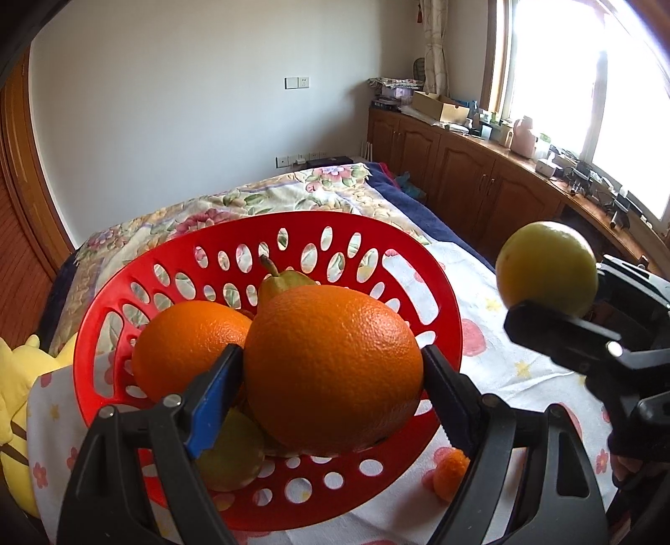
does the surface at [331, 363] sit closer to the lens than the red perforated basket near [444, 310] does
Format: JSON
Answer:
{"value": true}
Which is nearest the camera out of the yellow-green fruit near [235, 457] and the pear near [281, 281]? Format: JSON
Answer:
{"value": "yellow-green fruit"}
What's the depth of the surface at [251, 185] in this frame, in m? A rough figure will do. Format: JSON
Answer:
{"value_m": 1.02}
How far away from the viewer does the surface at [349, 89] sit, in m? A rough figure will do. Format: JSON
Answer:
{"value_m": 1.56}
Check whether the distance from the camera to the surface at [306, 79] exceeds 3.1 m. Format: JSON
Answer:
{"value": false}
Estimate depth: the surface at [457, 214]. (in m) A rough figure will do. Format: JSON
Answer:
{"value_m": 1.38}
